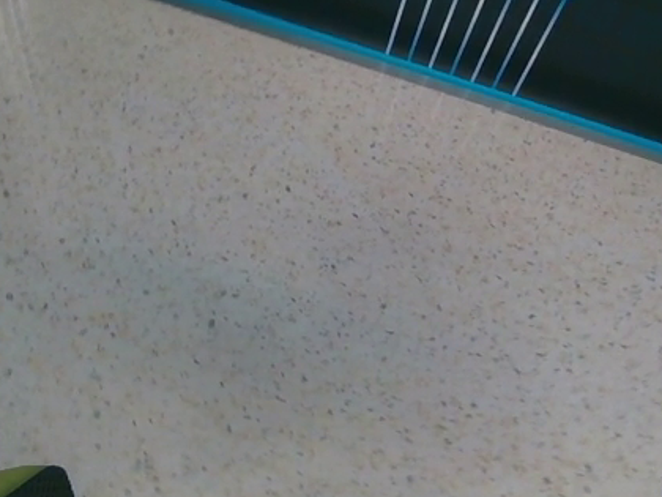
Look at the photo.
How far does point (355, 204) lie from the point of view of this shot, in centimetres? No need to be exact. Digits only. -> 39
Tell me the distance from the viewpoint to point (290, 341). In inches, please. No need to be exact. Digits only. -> 13
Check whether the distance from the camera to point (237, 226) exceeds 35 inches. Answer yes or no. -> no
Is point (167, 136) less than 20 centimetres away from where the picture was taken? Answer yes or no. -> no
